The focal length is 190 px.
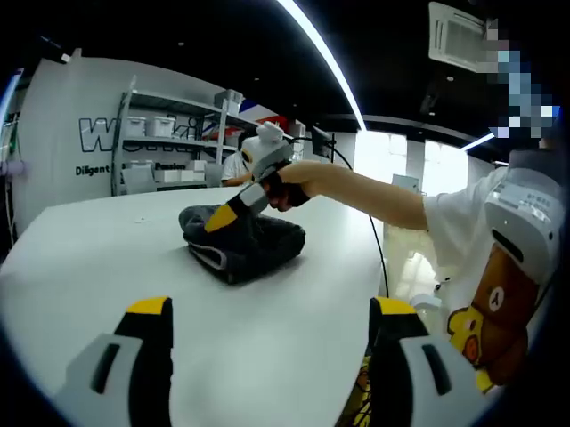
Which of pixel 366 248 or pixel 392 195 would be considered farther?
pixel 366 248

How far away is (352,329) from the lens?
0.573 ft

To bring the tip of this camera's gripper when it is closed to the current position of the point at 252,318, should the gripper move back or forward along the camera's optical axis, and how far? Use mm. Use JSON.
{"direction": "forward", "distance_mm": 65}

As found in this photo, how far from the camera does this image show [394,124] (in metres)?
4.563

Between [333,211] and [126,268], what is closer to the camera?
[126,268]

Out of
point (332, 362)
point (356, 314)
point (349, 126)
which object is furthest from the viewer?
point (349, 126)

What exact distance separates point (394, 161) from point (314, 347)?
6142 millimetres

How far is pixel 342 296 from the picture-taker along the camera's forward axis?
241mm

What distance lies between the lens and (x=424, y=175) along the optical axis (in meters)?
4.429

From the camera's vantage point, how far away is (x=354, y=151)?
5.402m

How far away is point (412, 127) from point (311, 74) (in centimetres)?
379.0

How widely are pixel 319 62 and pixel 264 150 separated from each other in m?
3.451

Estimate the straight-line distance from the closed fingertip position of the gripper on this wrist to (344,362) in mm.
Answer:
110

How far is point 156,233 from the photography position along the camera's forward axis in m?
0.387

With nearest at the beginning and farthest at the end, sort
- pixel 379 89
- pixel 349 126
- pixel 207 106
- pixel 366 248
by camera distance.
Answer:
1. pixel 366 248
2. pixel 207 106
3. pixel 379 89
4. pixel 349 126

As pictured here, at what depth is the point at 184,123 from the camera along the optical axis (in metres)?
2.542

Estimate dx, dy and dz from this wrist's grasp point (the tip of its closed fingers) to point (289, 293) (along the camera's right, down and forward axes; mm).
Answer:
(16, 58, 121)

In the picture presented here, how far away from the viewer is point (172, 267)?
10.41 inches

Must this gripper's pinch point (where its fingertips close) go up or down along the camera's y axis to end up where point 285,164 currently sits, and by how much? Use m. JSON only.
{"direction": "up", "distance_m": 0.135}

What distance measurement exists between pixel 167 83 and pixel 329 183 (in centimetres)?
316.9

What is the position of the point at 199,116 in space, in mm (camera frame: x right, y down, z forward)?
(-1408, -1698, 2699)

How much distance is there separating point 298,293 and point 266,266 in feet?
0.223

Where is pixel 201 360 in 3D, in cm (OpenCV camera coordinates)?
(-7.0, 13.0, 11.9)

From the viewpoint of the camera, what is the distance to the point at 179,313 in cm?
17.2

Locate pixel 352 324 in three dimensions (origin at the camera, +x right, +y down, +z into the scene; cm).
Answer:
(8.5, 13.0, 18.4)

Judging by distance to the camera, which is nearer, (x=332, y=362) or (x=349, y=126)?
(x=332, y=362)

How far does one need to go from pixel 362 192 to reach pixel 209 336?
0.297 metres
